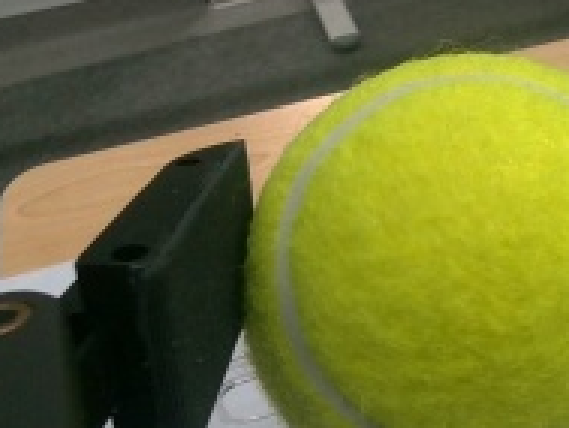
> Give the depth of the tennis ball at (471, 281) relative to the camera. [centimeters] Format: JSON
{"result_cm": 8.0}
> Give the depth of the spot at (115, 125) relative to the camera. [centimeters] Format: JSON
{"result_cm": 145.6}
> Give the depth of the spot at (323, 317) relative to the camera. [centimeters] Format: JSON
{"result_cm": 8.9}
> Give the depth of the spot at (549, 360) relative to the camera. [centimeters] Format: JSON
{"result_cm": 7.8}
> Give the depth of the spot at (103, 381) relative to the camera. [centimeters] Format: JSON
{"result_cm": 8.3}
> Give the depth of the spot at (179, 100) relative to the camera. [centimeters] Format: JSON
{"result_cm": 148.1}
